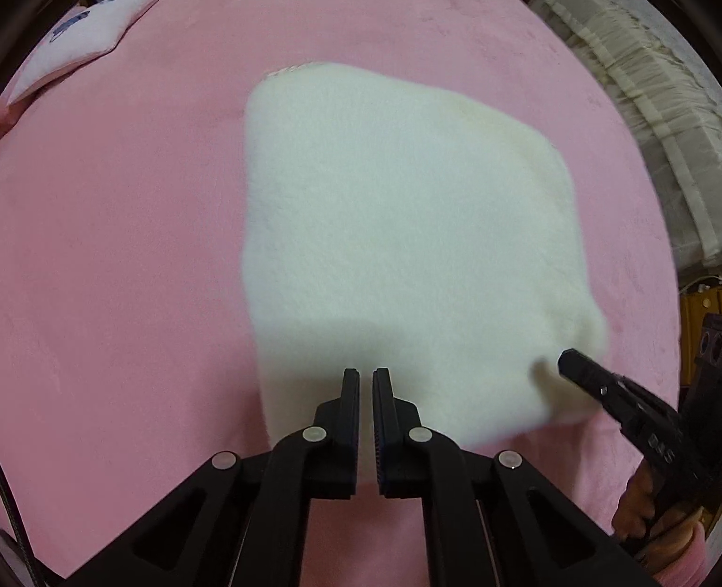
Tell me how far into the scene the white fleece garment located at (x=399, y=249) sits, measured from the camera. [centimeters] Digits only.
17.5
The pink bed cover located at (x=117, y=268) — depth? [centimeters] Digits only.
15.5
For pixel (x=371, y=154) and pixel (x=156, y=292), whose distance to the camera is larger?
pixel (x=371, y=154)
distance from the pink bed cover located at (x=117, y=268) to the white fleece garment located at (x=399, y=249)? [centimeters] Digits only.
20.0
